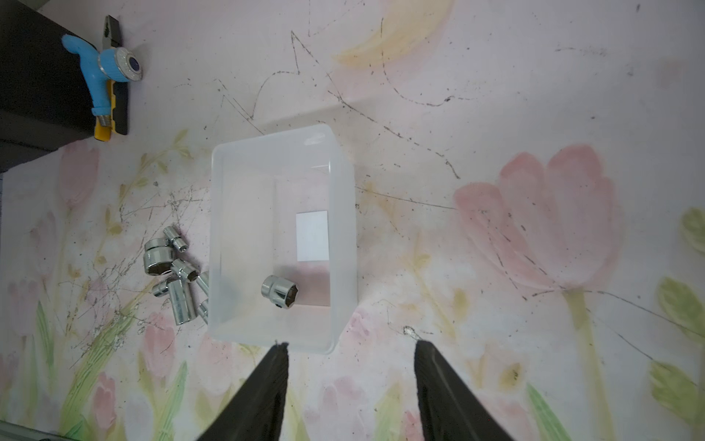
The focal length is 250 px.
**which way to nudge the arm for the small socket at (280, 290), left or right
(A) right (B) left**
B

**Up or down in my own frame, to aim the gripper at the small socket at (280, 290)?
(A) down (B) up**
A

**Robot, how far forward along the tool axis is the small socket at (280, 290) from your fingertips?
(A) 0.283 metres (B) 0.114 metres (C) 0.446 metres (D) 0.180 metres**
B

